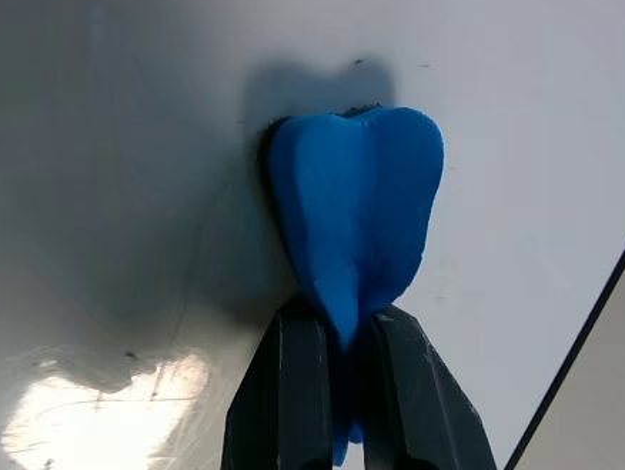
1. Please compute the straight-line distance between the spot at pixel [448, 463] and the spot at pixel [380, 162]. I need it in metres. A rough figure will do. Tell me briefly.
0.06 metres
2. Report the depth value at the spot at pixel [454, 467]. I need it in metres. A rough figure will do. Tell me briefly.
Roughly 0.08 metres from the viewpoint.
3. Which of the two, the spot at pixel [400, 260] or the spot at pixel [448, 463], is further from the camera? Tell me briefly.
The spot at pixel [400, 260] is the more distant one.
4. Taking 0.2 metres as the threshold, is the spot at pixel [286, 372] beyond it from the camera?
No
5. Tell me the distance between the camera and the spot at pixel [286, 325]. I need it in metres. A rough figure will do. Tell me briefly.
Roughly 0.11 metres from the viewpoint.
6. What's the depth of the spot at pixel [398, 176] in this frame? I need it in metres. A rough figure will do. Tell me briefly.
Depth: 0.11 metres.
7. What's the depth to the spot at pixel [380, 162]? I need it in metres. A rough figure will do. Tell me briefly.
The spot at pixel [380, 162] sits about 0.11 metres away.
